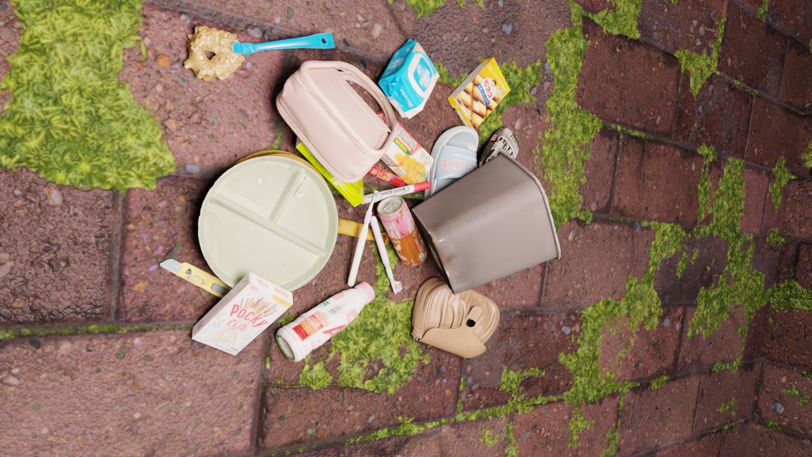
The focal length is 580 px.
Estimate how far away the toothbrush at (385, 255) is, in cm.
113.6
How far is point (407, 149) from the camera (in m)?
1.118
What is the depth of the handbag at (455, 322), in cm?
124.5
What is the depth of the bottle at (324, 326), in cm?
107.4
